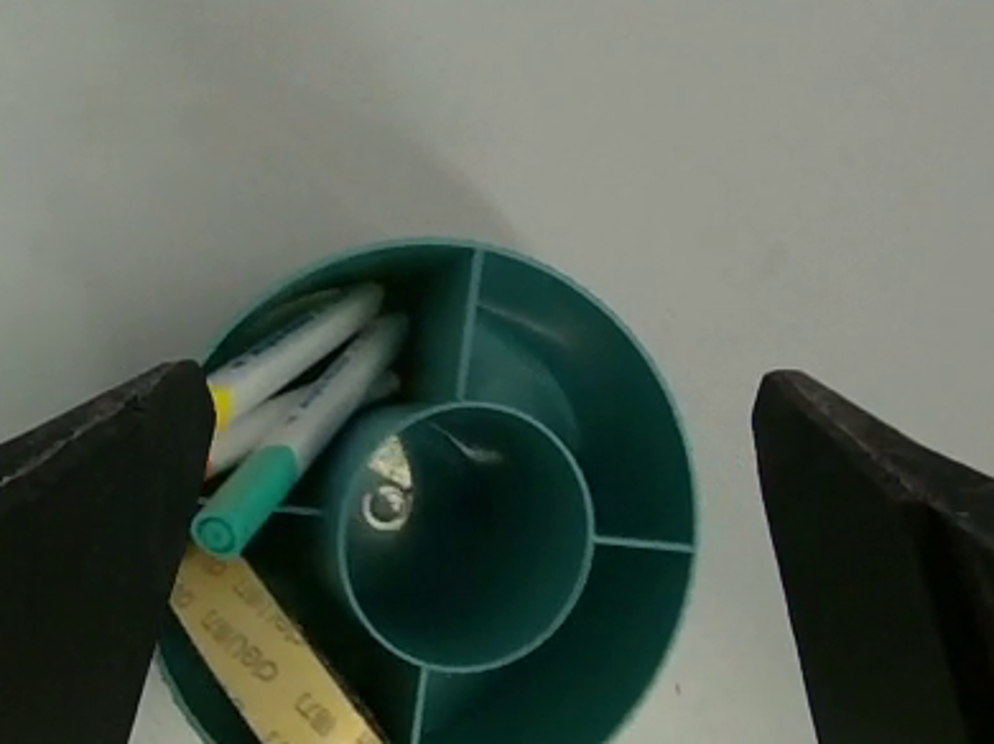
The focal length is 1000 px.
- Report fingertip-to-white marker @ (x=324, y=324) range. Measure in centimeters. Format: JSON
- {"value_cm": 13.4}
